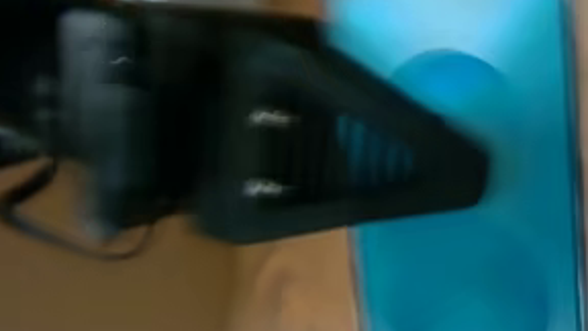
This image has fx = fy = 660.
- Estimate the camera's range to the spot at pixel <546, 264>.
[1] 12 inches
[2] 39 inches
[3] 7 inches
[4] 21 inches
- [3]
- How far does the spot at pixel <217, 233> lie from the point of view of this shot?
[1] 8 inches
[2] 16 inches
[3] 72 inches
[4] 34 inches
- [1]
- Say the depth of the spot at pixel <364, 225>.
[1] 8 inches
[2] 25 inches
[3] 12 inches
[4] 17 inches
- [1]
- How far does the camera sit from the spot at pixel <117, 156>?
[1] 4 inches
[2] 7 inches
- [2]
- Please report the distance between the lens and the spot at pixel <148, 191>.
[1] 16 inches
[2] 7 inches
[3] 4 inches
[4] 33 inches
- [2]
- The spot at pixel <229, 197> is less than 10 inches from camera, true?
[1] Yes
[2] No
- [1]
- Report the depth value at the spot at pixel <188, 35>.
[1] 27 inches
[2] 7 inches
[3] 14 inches
[4] 53 inches
- [2]
